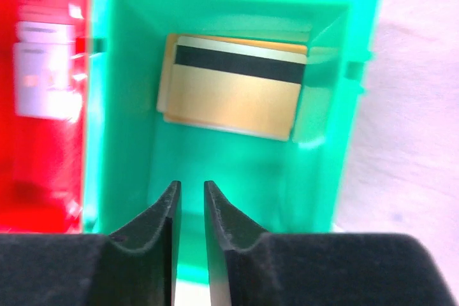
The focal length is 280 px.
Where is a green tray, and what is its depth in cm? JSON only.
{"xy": [276, 176], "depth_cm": 19.6}
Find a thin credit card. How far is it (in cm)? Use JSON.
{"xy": [236, 82], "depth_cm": 18.5}
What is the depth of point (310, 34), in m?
0.15
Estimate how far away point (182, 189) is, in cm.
21.1
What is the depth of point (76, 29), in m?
0.20
